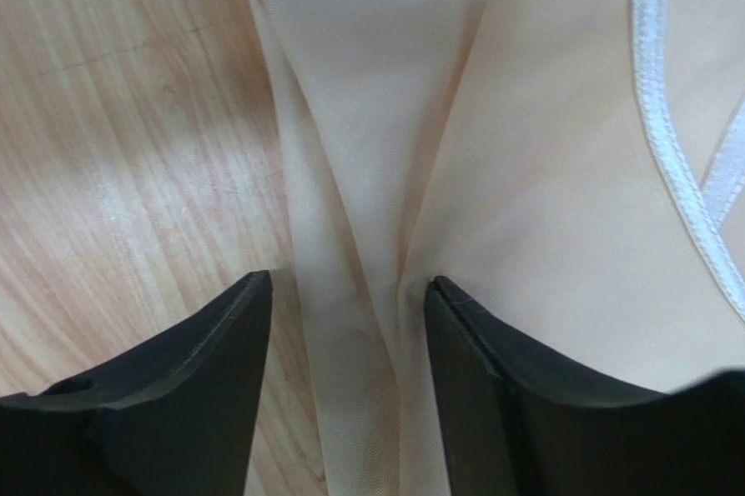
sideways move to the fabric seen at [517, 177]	Right 50 millimetres
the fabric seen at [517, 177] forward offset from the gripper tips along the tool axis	31 millimetres
